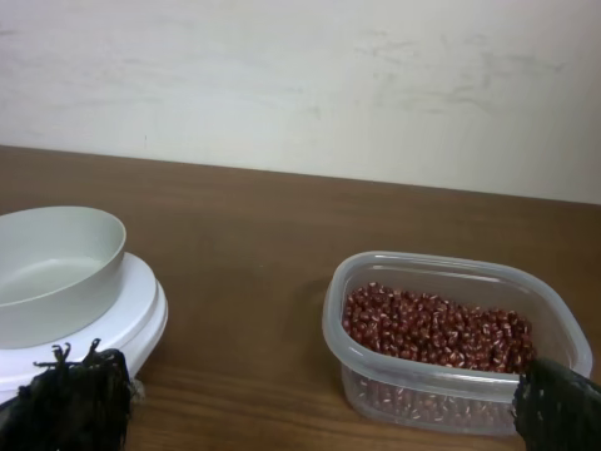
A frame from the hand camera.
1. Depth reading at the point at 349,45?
Depth: 53.3 centimetres.
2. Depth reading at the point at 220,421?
Depth: 27.0 centimetres.
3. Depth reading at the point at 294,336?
Depth: 33.7 centimetres.
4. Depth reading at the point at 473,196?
Depth: 58.4 centimetres.
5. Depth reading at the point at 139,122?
Depth: 63.8 centimetres.
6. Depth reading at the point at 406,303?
Depth: 29.2 centimetres.
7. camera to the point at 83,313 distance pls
Approximately 27.2 centimetres.
